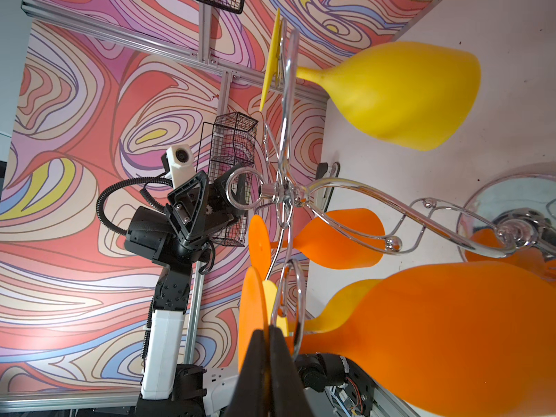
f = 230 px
Which object has the greater depth, point <538, 195> or point <51, 178>?
point <51, 178>
I want the one farther from the camera, point <108, 243> or point <515, 215>.
point <108, 243>
Not the pixel distance, the real one: how far is point <172, 124> from point <538, 195>?
0.836 meters
Depth to point <59, 224>, please.
0.647 meters
Give the 3D distance separating point <98, 293> and point <515, 215>.
0.954 meters
